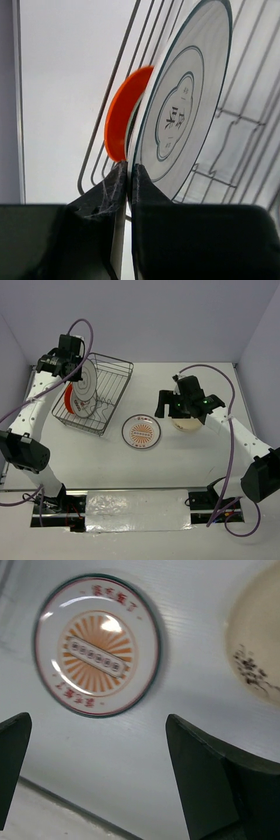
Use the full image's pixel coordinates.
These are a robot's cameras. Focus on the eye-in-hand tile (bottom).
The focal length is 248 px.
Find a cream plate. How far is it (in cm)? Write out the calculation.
Location: (268, 642)
Edges: (263, 570), (263, 699)
Apparent span = 699 - 570 = 129 px
Actual span ≈ 12.5 cm
Depth = focal length * actual span / apparent span = 248 * 12.5 / 129 = 24.0 cm
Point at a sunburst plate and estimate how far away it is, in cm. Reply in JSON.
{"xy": [96, 645], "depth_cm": 31.6}
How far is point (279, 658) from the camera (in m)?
0.247
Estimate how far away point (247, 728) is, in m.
0.273
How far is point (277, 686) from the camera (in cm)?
24.9
